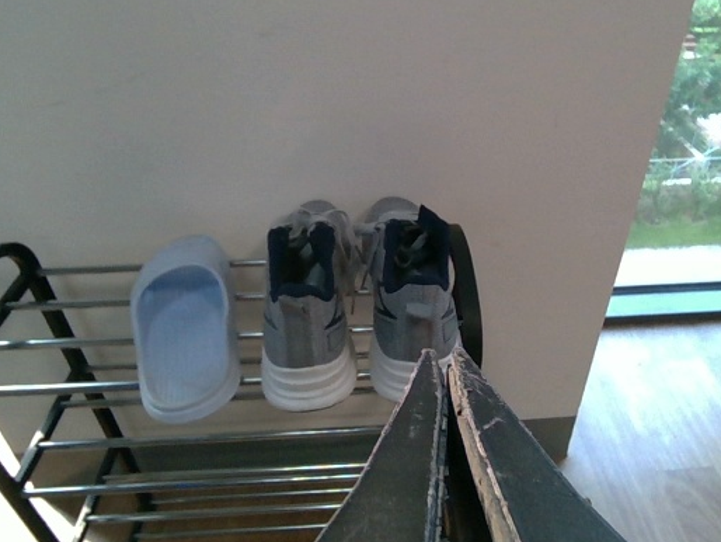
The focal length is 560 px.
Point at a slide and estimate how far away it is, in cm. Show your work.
Pixel: (185, 340)
Edges: (131, 334), (236, 325)
Apparent size = √((236 − 131)² + (334 − 325)²) = 105 px
Real size ≈ 9.2 cm
Depth = focal length × real size ÷ apparent size = 560 × 9.2 ÷ 105 = 49.1 cm
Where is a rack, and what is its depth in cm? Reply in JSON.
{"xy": [35, 320], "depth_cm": 63.5}
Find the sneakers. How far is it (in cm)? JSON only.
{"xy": [305, 320], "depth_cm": 42.7}
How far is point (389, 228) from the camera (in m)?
0.487
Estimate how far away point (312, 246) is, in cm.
48.5
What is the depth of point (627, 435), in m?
1.052
